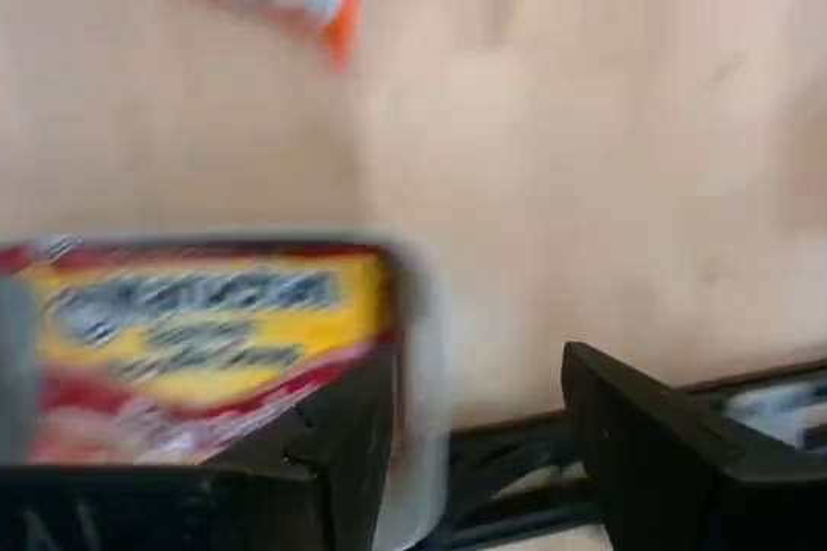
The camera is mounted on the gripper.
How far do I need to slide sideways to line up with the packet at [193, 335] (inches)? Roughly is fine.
4 inches to the left, roughly.
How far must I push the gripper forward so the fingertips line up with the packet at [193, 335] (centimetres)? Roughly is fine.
The packet at [193, 335] is 8 centimetres ahead.
